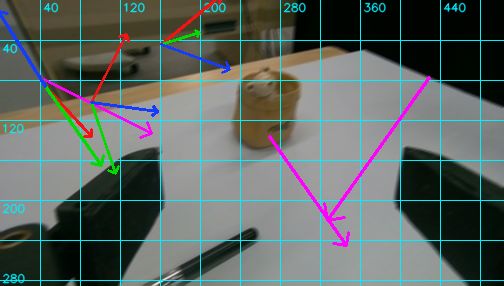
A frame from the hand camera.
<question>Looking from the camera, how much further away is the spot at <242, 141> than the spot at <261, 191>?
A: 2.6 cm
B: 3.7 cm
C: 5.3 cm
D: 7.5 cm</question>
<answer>C: 5.3 cm</answer>
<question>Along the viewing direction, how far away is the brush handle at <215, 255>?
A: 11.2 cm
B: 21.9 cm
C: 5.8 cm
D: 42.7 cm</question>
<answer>B: 21.9 cm</answer>
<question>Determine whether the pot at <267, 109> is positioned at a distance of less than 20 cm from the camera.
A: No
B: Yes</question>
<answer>A: No</answer>
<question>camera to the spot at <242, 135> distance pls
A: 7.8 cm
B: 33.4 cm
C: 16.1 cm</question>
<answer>B: 33.4 cm</answer>
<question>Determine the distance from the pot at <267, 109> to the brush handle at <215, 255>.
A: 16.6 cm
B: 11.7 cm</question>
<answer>A: 16.6 cm</answer>
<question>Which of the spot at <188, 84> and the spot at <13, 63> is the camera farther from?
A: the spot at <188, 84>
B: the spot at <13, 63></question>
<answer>B: the spot at <13, 63></answer>
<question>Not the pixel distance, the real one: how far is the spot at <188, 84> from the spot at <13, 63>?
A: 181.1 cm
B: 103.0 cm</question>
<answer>B: 103.0 cm</answer>
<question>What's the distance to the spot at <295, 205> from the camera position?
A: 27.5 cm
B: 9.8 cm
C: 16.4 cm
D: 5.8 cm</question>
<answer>A: 27.5 cm</answer>
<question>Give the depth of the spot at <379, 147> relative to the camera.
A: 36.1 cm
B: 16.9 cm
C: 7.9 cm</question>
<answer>A: 36.1 cm</answer>
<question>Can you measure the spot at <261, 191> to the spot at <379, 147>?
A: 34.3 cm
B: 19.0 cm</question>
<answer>B: 19.0 cm</answer>
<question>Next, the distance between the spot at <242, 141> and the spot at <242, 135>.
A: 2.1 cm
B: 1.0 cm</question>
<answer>B: 1.0 cm</answer>
